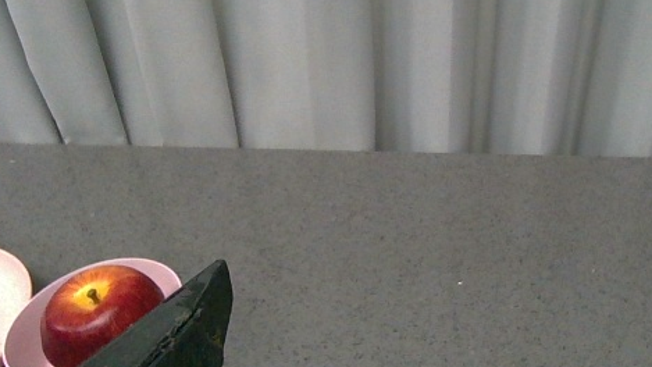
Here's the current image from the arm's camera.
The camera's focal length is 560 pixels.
What translation of the gripper, in its own frame, lands the fingertips on the bowl at (27,362)? (in millimetres)
=> 279 to the left, 261 down, 189 forward
What translation of the gripper, in its own frame, lands the fingertips on the apple? (in millimetres)
=> 212 to the left, 205 down, 193 forward
